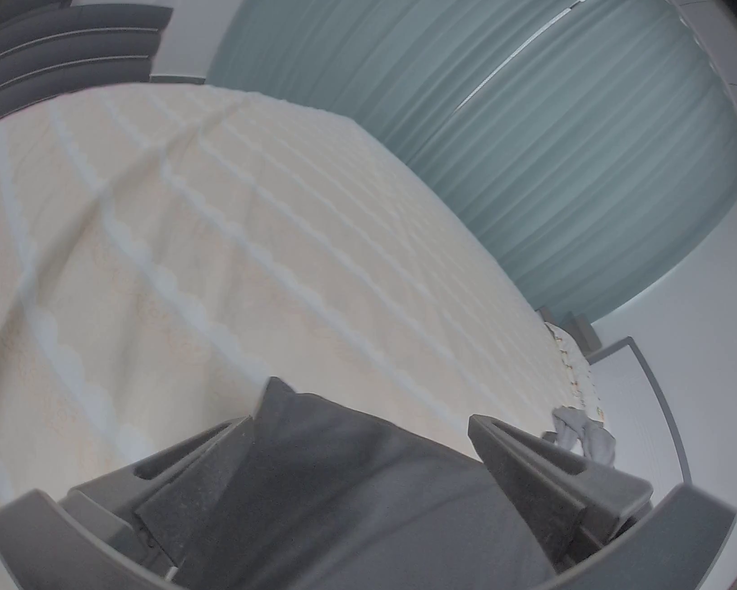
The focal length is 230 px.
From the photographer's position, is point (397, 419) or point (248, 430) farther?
point (397, 419)

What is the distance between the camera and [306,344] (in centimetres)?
16.2

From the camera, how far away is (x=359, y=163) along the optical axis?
0.52 m

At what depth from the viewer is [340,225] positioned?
28.6 cm

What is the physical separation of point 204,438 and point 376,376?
14.1 cm

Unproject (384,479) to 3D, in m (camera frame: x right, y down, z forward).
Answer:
(0.011, 0.120, 0.127)

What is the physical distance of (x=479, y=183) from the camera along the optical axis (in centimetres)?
114.9

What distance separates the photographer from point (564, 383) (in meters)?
0.75

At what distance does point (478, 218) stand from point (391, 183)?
89.0 cm

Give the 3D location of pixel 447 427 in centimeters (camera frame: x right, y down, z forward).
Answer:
(7.8, 12.9, 20.3)

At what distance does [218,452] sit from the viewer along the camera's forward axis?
61mm

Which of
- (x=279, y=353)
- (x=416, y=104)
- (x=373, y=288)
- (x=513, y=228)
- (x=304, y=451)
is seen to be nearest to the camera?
(x=304, y=451)

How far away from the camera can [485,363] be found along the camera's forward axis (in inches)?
13.25

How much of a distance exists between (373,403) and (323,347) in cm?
5.7

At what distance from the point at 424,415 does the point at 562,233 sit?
151.3 cm

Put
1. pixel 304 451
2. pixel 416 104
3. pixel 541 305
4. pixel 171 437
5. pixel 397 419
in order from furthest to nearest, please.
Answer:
pixel 541 305
pixel 416 104
pixel 397 419
pixel 304 451
pixel 171 437

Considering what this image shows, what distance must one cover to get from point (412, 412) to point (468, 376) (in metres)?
0.13

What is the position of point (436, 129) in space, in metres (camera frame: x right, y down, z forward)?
(0.361, -0.867, 1.062)

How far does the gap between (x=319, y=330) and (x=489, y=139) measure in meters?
1.35

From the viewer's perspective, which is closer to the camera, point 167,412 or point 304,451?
point 167,412

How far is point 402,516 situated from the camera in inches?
4.60

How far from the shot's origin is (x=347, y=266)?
247mm

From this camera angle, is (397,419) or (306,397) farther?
(397,419)
